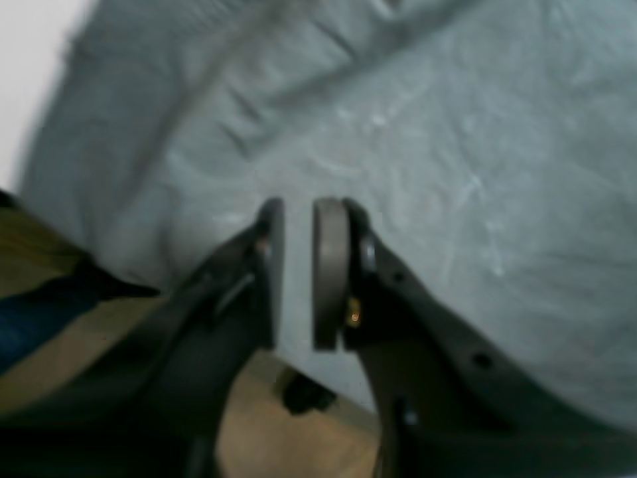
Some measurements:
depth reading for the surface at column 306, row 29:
165 millimeters
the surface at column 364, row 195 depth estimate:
186 millimeters
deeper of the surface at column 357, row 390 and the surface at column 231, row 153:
The surface at column 357, row 390
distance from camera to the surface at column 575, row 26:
169 millimeters
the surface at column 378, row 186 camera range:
185 millimeters
